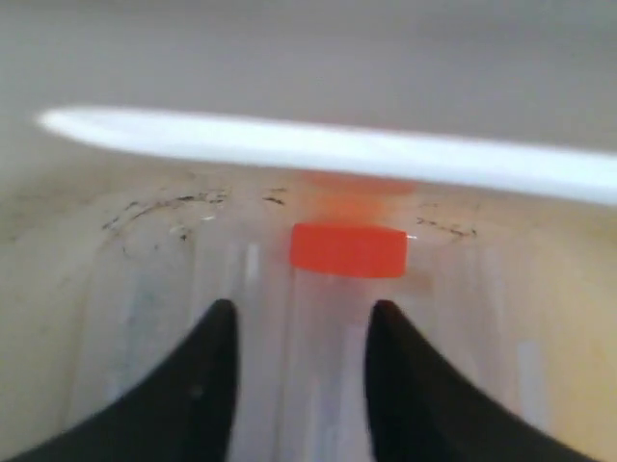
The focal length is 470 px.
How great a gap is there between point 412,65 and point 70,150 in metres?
0.104

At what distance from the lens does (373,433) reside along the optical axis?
112 mm

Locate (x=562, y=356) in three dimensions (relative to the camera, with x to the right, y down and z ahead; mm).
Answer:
(73, 41, 137)

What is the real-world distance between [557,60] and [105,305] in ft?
0.502

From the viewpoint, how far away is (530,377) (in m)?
0.138

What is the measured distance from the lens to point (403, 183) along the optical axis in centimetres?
14.1

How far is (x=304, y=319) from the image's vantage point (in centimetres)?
14.2

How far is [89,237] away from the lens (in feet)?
0.471

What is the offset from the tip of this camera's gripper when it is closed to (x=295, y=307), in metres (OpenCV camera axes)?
(-0.003, -0.003, 0.022)

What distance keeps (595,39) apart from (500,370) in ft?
0.331

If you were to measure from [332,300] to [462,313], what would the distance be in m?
0.039

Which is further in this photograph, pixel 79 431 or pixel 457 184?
pixel 457 184

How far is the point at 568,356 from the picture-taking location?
13.6cm

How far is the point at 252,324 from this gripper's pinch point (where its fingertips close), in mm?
28

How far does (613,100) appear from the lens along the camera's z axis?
14.2 centimetres

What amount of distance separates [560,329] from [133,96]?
14.1 cm

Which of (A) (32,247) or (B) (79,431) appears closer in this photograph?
(B) (79,431)

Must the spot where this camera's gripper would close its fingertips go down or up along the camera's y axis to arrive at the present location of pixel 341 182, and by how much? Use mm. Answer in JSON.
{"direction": "up", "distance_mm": 41}

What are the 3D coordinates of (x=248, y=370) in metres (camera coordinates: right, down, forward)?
(-0.018, 0.047, 0.143)

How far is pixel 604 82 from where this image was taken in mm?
142

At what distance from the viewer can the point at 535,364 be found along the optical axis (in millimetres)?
138

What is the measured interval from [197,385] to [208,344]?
15 mm

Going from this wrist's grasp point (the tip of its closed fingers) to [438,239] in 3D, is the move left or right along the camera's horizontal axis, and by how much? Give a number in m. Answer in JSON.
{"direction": "right", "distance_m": 0.040}

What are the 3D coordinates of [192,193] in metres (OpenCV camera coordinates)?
(-0.035, -0.005, 0.144)
